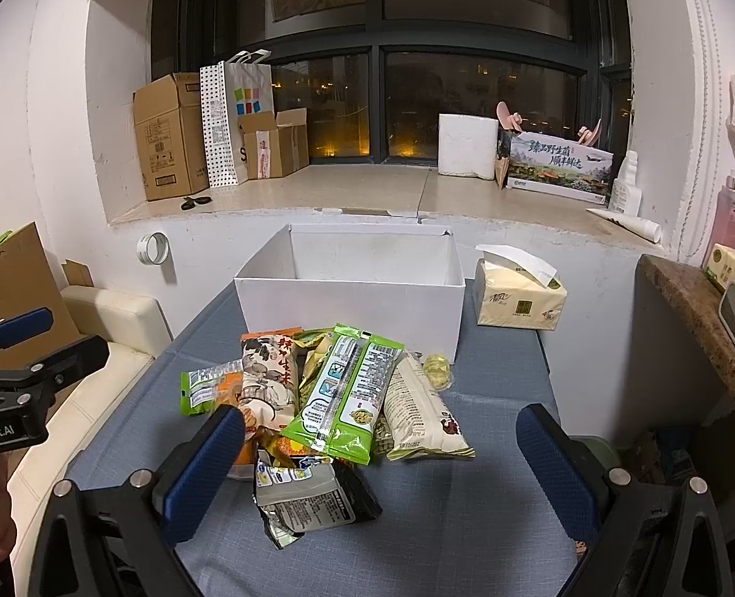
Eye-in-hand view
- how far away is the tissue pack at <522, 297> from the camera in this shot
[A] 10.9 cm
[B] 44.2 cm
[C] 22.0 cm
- [B]
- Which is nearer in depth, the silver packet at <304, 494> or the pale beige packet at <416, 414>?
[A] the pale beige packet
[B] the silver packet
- [B]
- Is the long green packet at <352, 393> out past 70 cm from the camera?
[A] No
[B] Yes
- [A]
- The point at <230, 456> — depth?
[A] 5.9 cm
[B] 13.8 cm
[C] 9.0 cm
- [C]
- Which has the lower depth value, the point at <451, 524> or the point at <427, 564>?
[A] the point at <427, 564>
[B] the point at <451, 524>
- [A]
